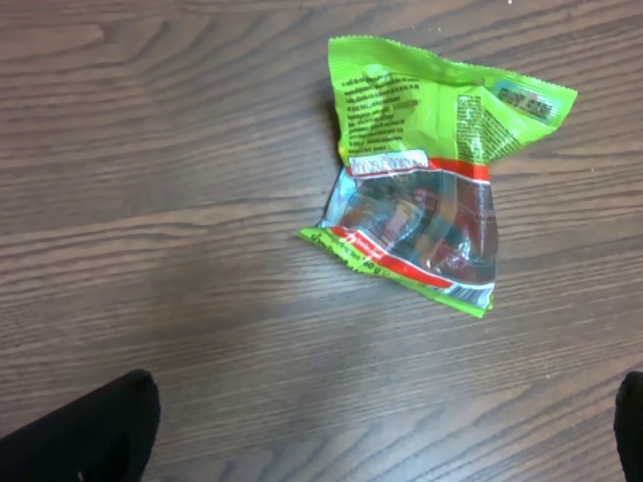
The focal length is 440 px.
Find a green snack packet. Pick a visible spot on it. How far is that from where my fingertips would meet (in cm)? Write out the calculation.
Where the fingertips would meet: at (377, 396), depth ≈ 9.5 cm
Green snack packet: at (437, 114), depth ≈ 24.7 cm
Ahead = object depth − fingertip depth = 24.7 − 9.5 = 15.2 cm
Right of the fingertips ≈ 3.3 cm
Down from the fingertips ≈ -10.7 cm
Total distance = √(ahead² + right² + down²) = √(15.2² + 3.3² + (-10.7)²) = 18.9 cm
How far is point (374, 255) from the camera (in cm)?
26.0
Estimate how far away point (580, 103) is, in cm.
32.7
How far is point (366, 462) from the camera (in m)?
0.290
